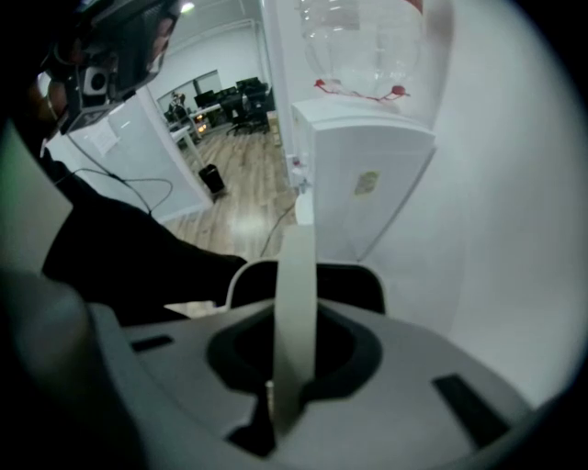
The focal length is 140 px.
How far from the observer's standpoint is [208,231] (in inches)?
44.56

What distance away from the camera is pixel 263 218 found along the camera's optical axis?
116.1 cm

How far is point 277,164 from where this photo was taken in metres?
1.619

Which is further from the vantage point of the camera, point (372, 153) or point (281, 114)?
point (281, 114)

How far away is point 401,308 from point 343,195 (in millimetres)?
491

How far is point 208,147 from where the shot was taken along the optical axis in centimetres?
242.7

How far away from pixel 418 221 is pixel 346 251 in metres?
0.330

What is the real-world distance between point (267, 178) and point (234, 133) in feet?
7.640

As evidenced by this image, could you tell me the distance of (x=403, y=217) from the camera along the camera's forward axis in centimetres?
36.5

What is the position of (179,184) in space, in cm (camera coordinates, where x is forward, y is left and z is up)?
(102.7, 108.3, 44.9)

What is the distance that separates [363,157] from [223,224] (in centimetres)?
121.9

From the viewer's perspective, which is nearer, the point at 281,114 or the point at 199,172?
the point at 281,114

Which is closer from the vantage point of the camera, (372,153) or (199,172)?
(372,153)

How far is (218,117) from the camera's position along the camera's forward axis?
10.008 feet

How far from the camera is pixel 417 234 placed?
1.054ft

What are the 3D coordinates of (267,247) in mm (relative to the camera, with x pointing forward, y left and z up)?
(1008, 209, -106)

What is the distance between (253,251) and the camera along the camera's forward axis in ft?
3.249

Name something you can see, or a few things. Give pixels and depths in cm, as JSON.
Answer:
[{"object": "pale handle", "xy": [297, 302], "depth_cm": 8.7}]
